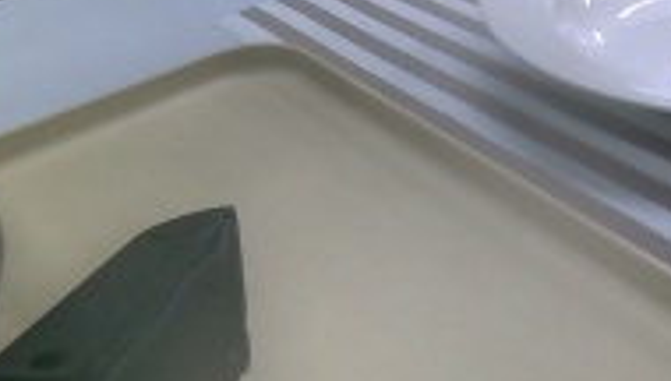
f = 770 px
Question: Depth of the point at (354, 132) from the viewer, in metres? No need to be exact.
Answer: 0.30 m, roughly.

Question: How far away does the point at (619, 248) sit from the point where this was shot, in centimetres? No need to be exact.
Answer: Close to 21 cm.

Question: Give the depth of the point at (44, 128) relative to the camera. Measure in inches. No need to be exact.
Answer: I'd estimate 13 in.

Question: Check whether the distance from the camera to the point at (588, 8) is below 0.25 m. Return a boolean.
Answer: false

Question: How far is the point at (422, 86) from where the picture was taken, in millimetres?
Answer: That's 327 mm.

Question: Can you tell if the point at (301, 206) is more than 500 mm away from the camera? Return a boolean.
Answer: false

